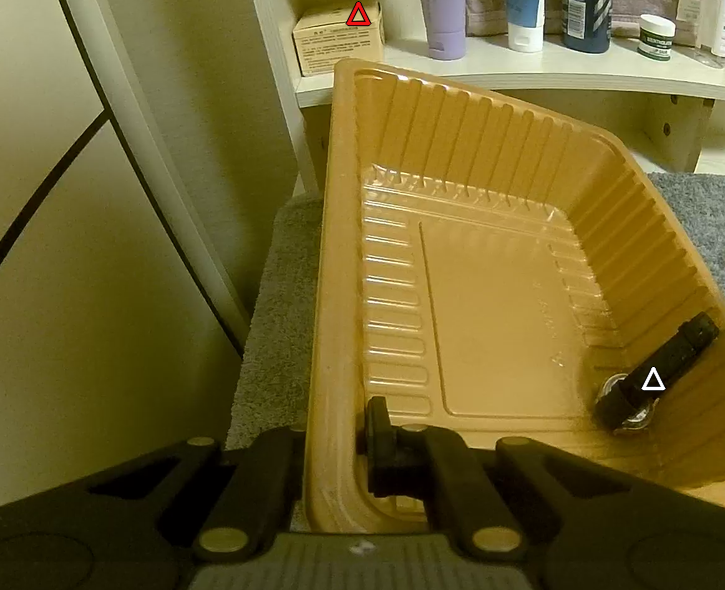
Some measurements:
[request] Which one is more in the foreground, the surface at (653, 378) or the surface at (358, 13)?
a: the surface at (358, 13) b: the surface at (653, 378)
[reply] b
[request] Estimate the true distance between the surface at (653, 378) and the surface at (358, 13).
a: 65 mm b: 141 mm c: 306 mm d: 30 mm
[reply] c
